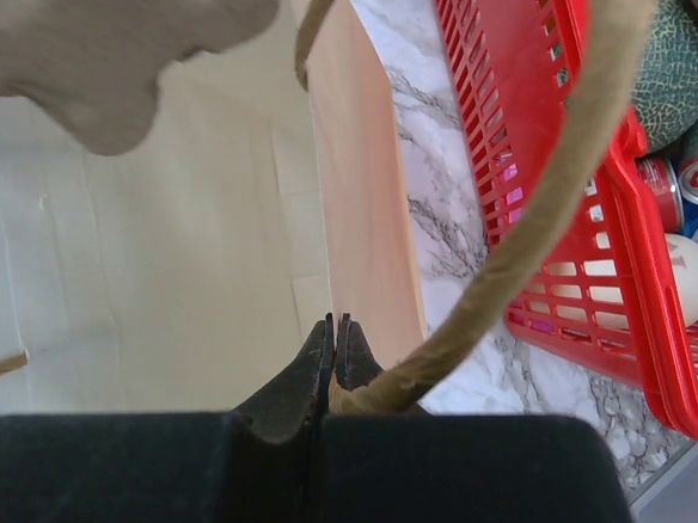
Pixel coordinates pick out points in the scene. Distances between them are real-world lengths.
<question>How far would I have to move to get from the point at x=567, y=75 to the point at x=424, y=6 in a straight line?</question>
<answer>That's roughly 10 inches.</answer>
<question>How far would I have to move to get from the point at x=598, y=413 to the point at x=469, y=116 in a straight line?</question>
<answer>That's roughly 12 inches.</answer>
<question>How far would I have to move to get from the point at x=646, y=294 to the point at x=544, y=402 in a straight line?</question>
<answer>That's roughly 11 inches.</answer>
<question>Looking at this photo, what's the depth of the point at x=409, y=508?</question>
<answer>About 1 inch from the camera.</answer>
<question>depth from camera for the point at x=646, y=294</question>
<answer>I'd say 8 inches.</answer>
